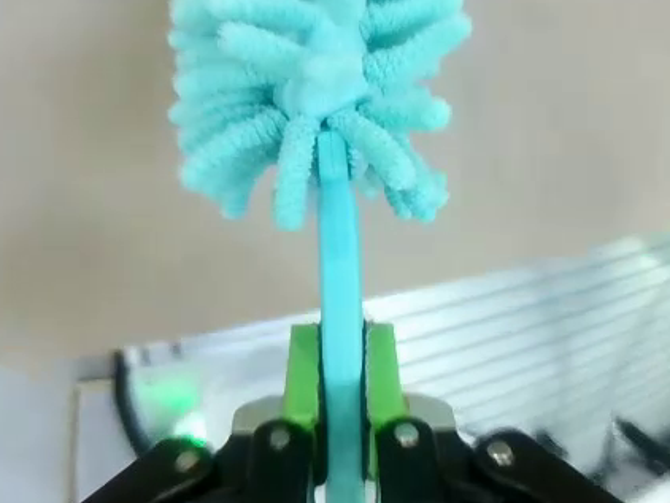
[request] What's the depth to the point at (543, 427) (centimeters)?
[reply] About 72.5 cm from the camera.
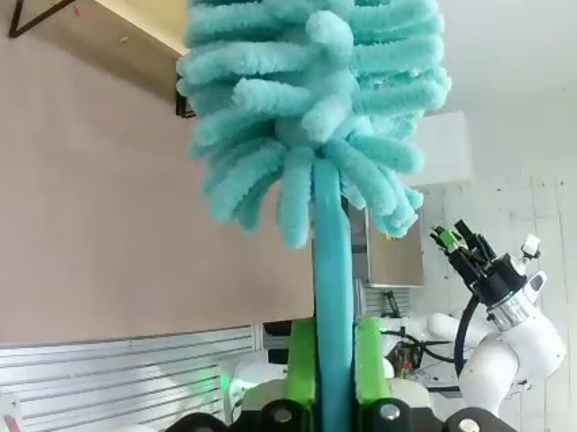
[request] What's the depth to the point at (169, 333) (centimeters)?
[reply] About 85.2 cm from the camera.
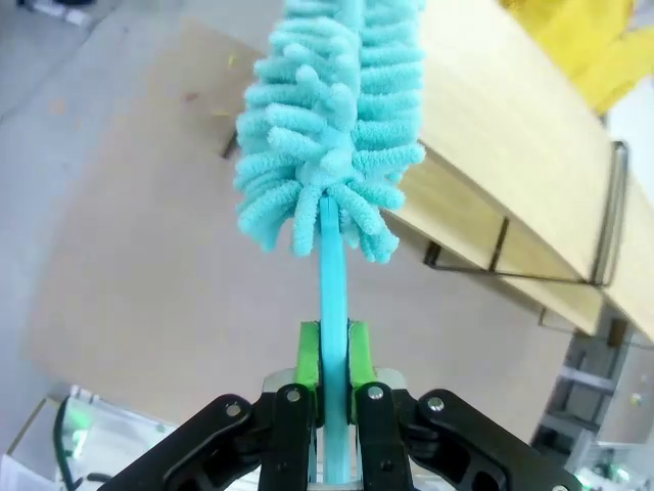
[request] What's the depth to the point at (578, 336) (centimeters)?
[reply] About 216.7 cm from the camera.
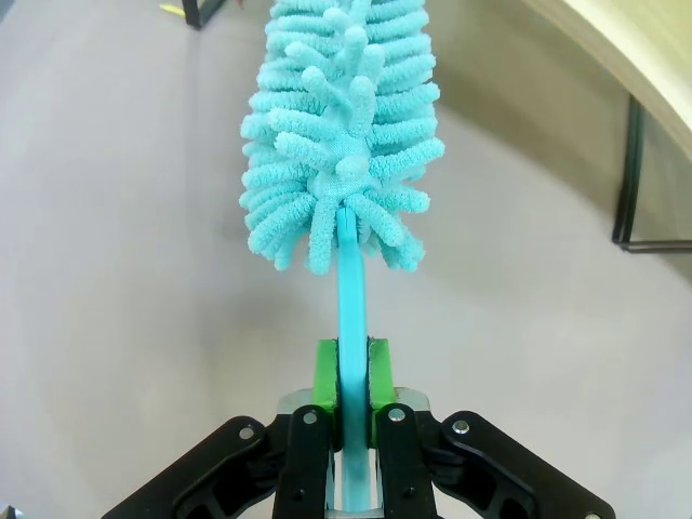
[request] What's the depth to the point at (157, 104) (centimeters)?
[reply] About 22.4 cm from the camera.
